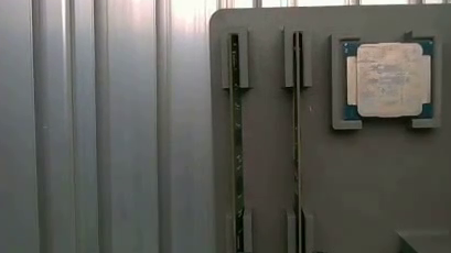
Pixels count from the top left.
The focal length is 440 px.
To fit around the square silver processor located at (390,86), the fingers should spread 4.8 centimeters.
